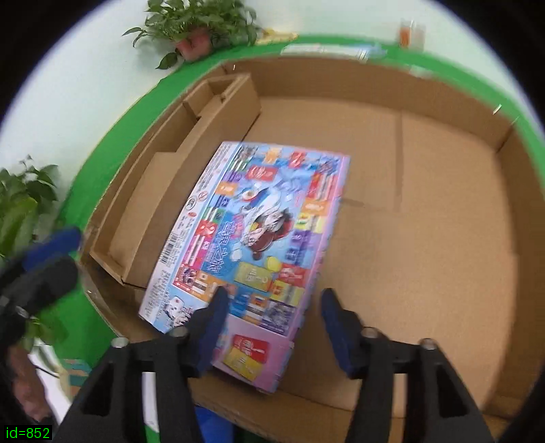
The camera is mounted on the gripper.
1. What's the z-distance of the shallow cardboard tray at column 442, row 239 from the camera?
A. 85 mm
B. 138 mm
B. 138 mm
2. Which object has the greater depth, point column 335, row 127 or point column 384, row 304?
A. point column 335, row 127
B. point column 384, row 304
A. point column 335, row 127
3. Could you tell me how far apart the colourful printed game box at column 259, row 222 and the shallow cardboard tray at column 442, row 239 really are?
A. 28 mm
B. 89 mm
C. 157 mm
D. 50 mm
C. 157 mm
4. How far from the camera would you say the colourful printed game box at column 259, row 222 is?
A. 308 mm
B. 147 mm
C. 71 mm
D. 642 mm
B. 147 mm
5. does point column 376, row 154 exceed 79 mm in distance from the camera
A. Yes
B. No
A. Yes
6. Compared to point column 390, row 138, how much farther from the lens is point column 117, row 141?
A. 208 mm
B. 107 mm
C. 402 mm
A. 208 mm
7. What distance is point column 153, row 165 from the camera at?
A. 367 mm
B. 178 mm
B. 178 mm
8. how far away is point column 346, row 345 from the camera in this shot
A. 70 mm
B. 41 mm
A. 70 mm
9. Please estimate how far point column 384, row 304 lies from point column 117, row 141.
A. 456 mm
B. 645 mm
B. 645 mm
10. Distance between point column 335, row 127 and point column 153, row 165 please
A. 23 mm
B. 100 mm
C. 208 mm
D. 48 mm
C. 208 mm
